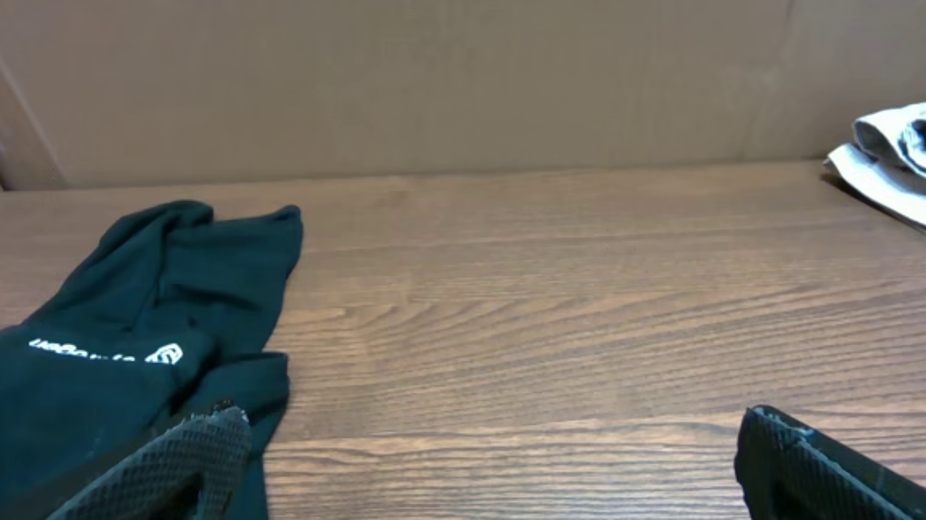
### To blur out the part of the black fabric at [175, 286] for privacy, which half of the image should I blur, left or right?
Left

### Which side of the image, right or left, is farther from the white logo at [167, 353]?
Right

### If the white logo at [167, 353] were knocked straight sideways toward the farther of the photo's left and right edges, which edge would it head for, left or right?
Right

